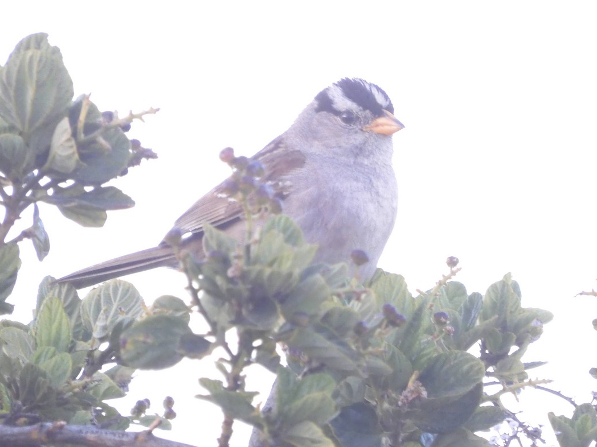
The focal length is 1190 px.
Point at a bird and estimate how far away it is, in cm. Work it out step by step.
Location: (305, 187)
Endpoints: (58, 282), (400, 127)
Size in pixels = sqrt((400 - 58)**2 + (282 - 127)**2) = 375 px
Physical size ~ 14.5 cm
Distance from the camera = focal length * physical size / size in pixels = 1190 * 14.5 / 375 = 46.0 cm
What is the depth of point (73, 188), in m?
0.308
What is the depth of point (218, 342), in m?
0.265
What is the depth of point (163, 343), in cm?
26.6
